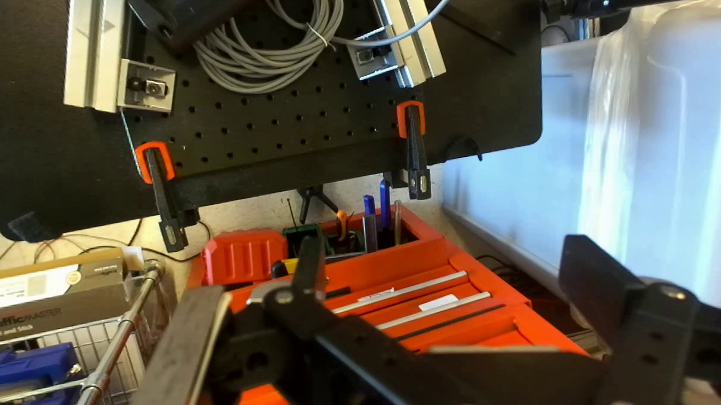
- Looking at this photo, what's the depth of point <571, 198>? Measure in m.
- Maybe 0.753 m.
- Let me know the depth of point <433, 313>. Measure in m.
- Maybe 0.741 m.
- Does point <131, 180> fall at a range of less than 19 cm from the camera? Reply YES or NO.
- NO.
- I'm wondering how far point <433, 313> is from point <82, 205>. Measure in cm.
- Somewhere around 53.6 cm.
